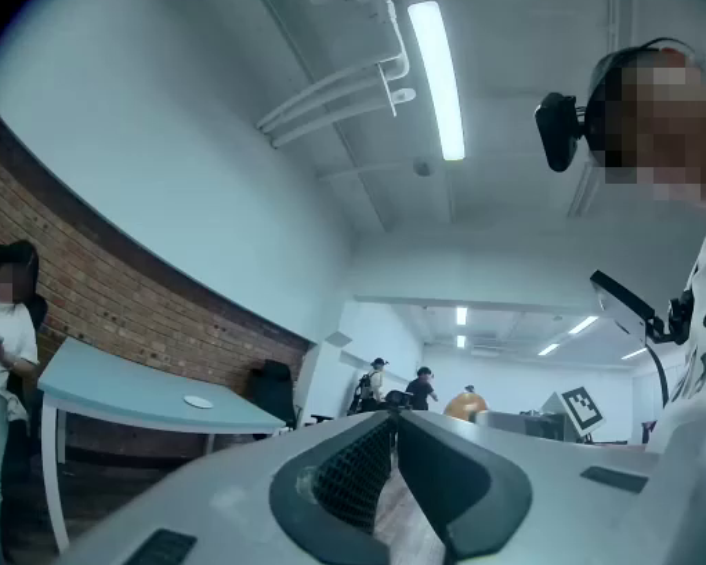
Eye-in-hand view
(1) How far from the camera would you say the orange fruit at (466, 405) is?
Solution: Around 19.1 cm.
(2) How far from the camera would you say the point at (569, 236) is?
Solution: Around 172.7 cm.
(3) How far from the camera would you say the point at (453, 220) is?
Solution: Around 257.0 cm.
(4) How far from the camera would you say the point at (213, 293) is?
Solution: Around 157.9 cm.
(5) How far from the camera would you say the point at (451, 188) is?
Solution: Around 212.7 cm.
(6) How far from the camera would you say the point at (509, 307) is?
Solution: Around 182.1 cm.
